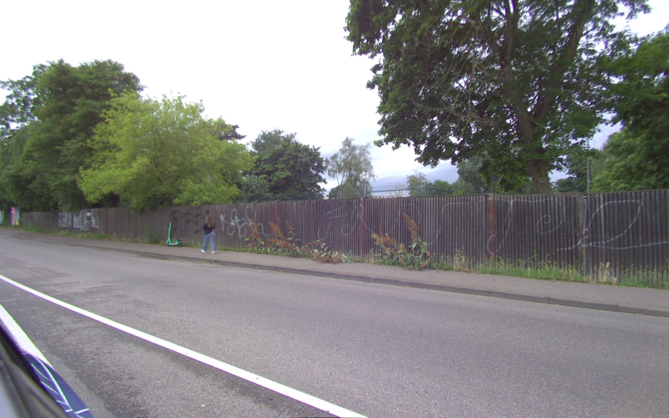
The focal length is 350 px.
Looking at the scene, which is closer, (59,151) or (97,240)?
(97,240)

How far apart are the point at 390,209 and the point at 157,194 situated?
1211cm

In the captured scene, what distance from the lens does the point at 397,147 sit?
17826 mm

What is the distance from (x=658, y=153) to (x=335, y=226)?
78.2ft

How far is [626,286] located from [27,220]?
5365 centimetres

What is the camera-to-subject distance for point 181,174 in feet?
62.7

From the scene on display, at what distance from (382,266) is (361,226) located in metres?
1.77

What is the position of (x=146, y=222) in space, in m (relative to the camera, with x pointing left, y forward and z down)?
(10.63, 20.21, 0.85)

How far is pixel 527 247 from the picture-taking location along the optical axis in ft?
28.7

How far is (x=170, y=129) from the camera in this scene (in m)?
18.0

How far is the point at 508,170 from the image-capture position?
765 inches

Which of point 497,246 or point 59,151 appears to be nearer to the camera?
point 497,246

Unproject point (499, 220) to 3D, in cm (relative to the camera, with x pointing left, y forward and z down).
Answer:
(-448, 913, 32)

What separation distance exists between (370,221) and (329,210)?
1.70 meters

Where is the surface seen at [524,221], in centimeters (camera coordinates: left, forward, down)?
(-492, 878, 34)

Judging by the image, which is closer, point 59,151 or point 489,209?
point 489,209

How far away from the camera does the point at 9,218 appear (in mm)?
50778

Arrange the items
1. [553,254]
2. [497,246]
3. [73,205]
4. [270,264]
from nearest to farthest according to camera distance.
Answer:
[553,254], [497,246], [270,264], [73,205]

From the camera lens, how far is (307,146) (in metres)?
68.7

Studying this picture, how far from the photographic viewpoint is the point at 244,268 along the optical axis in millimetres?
11215

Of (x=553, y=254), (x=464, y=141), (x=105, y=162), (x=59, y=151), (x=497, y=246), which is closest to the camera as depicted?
(x=553, y=254)

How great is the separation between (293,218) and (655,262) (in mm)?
10308

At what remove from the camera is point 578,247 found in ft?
26.6
